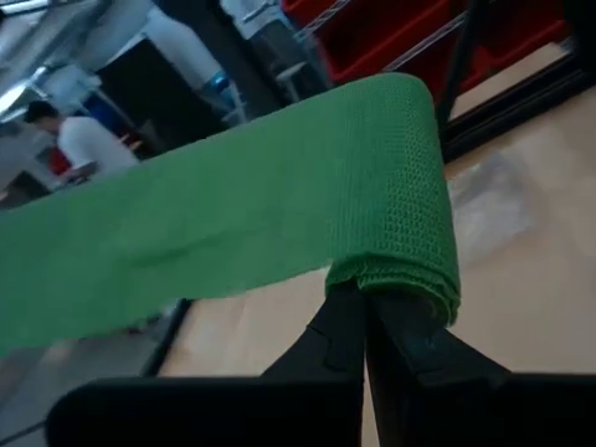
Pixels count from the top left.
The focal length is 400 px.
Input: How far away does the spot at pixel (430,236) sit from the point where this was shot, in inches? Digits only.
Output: 4.0
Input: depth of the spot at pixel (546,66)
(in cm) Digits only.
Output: 50.4
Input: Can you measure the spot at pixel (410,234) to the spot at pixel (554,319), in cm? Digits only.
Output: 25.6
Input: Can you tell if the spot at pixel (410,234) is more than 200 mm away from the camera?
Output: no
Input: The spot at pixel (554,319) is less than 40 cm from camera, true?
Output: yes
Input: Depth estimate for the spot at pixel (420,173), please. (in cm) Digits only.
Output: 11.6
